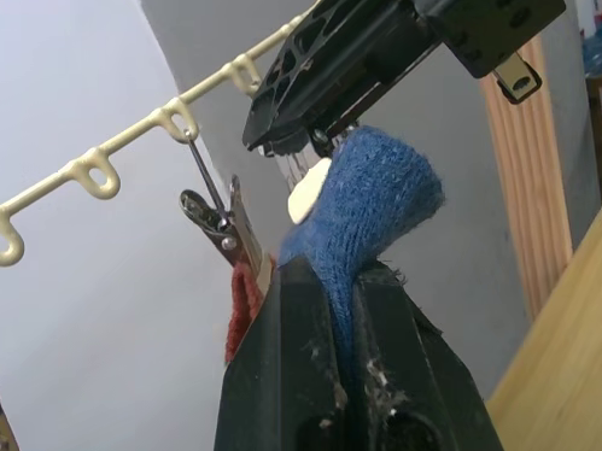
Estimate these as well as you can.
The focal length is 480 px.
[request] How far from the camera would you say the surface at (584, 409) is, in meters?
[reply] Approximately 0.28 m
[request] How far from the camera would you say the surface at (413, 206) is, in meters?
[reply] Approximately 0.09 m
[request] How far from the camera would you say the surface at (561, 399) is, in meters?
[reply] Approximately 0.29 m
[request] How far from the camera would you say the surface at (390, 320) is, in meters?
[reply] Approximately 0.07 m
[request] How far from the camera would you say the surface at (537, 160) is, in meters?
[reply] Approximately 0.38 m
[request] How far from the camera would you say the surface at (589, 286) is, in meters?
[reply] Approximately 0.36 m
